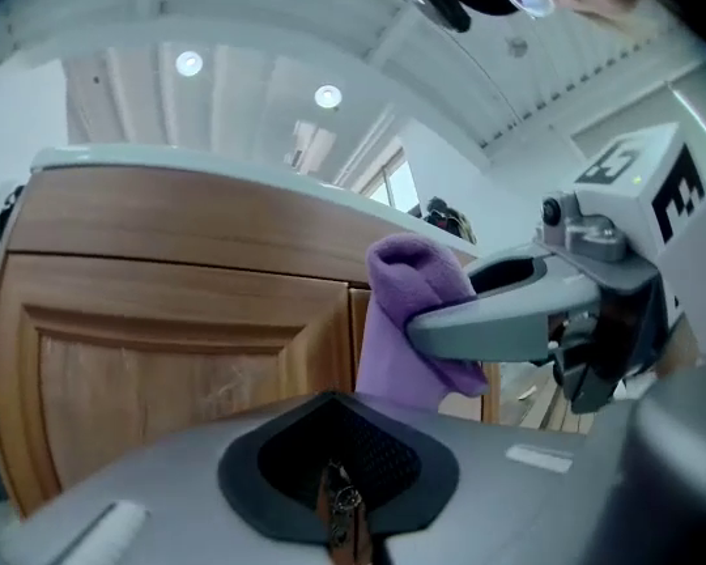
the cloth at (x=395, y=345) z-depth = 0.12 m.
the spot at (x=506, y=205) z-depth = 2.17 m.
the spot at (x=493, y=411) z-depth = 0.24 m.
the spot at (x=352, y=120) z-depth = 4.13 m.
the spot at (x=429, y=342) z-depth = 0.11 m.
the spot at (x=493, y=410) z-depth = 0.24 m.
